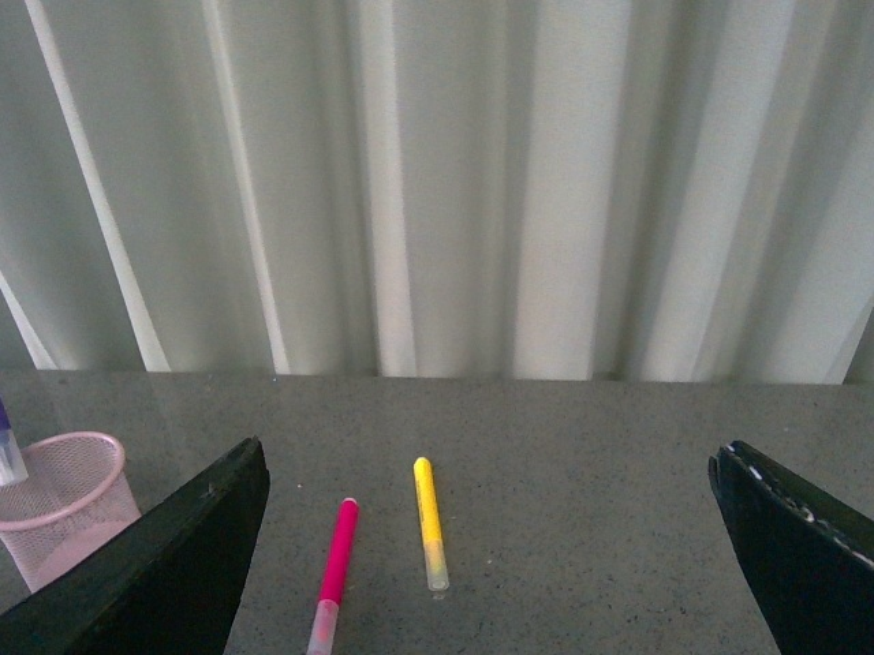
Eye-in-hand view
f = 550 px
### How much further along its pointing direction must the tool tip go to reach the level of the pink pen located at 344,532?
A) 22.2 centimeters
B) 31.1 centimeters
A) 22.2 centimeters

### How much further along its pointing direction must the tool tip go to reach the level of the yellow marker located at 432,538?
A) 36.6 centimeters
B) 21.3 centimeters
B) 21.3 centimeters

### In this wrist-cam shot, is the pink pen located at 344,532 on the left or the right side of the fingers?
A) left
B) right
A) left

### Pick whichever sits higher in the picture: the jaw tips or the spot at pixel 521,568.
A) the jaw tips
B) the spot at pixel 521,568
A) the jaw tips

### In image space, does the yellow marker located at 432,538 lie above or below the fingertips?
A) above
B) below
B) below

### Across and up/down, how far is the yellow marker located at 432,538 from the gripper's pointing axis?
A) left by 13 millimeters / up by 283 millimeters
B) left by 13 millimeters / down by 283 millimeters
B) left by 13 millimeters / down by 283 millimeters

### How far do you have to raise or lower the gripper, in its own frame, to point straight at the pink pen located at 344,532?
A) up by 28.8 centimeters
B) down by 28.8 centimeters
B) down by 28.8 centimeters

